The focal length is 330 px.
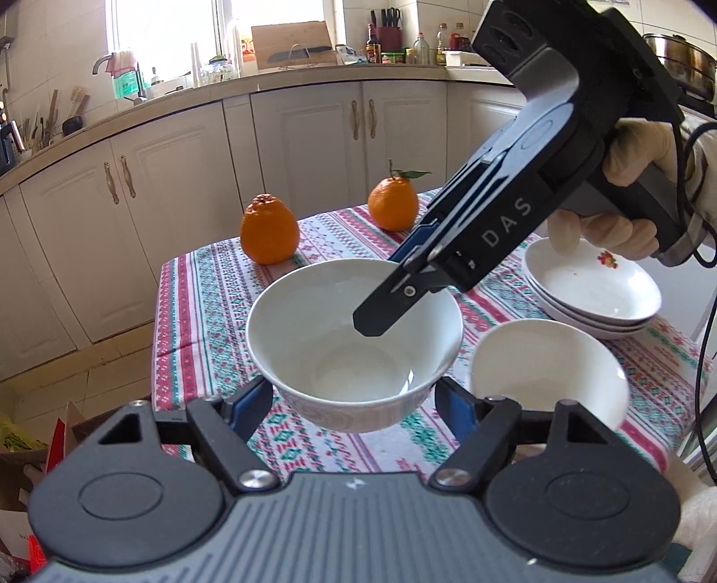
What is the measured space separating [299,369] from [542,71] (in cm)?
20.2

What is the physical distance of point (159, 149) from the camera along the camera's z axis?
813 millimetres

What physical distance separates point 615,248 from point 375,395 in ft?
0.51

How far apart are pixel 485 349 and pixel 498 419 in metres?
0.14

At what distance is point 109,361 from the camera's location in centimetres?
106.4

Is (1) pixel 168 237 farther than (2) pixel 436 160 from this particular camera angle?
No

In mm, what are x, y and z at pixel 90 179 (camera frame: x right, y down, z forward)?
(-819, -379, 738)

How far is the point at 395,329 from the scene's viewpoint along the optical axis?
7.57 inches

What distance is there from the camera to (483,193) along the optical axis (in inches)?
4.51

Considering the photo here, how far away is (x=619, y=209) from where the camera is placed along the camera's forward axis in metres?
0.12

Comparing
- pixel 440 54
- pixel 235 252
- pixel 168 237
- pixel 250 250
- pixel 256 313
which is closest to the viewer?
pixel 256 313

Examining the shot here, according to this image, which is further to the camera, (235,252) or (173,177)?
(173,177)

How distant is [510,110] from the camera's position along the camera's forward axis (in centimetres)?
88.3

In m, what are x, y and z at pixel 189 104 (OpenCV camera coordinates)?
(-0.480, -0.569, 0.756)

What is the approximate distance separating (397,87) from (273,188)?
22.98 inches

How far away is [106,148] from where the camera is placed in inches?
28.25

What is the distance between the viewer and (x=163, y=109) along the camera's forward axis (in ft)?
2.38
